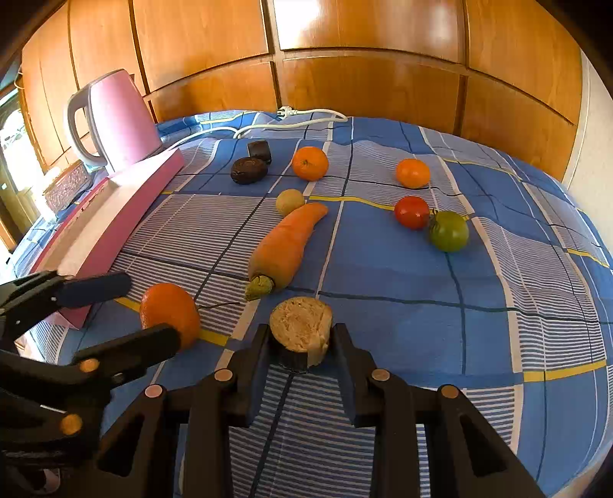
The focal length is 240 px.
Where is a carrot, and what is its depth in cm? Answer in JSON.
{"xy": [275, 260], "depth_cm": 13.5}
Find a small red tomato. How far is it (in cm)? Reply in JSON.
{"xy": [412, 211], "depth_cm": 17.2}
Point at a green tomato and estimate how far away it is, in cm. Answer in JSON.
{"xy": [448, 227], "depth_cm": 14.7}
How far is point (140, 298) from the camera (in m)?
0.151
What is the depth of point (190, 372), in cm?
11.3
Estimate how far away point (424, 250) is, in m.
0.161
